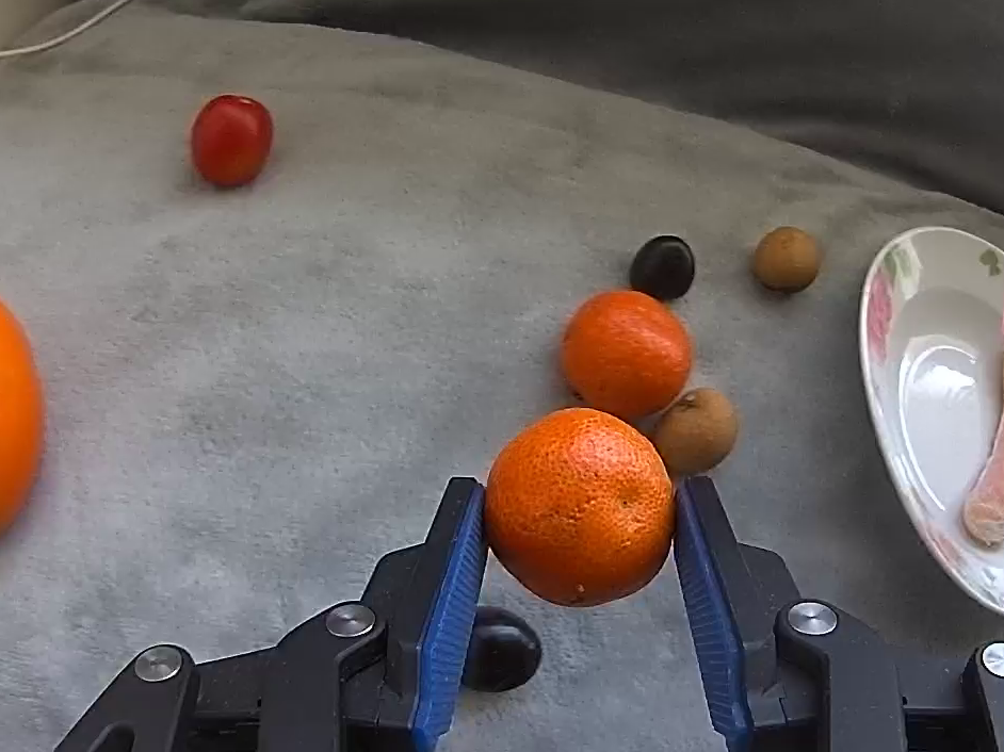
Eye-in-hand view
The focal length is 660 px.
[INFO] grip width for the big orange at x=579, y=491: 0.03 m
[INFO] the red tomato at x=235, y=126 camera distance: 0.20 m
